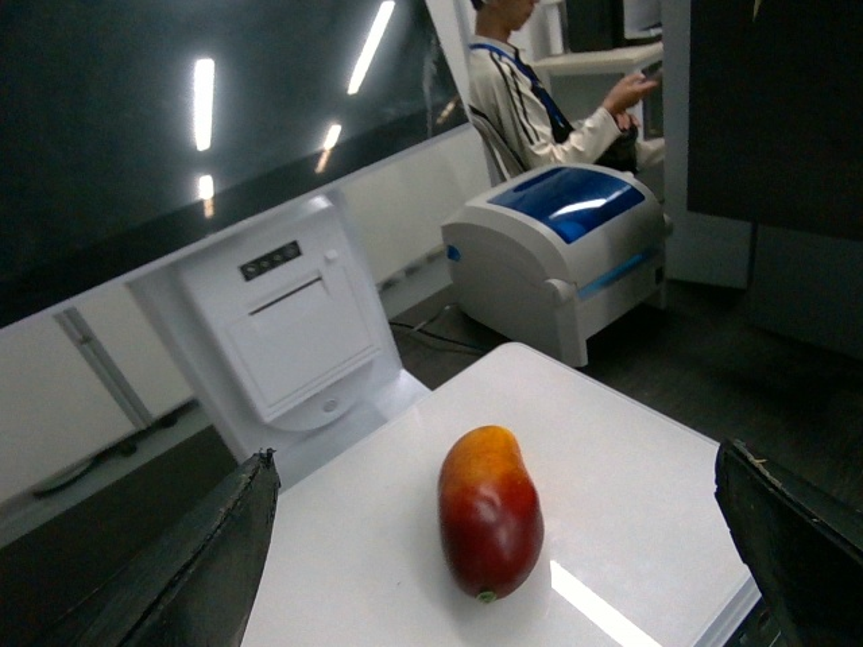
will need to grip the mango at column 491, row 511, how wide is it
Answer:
6.1 cm
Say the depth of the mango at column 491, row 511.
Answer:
30.9 cm
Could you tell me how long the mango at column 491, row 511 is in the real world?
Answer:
10.7 cm
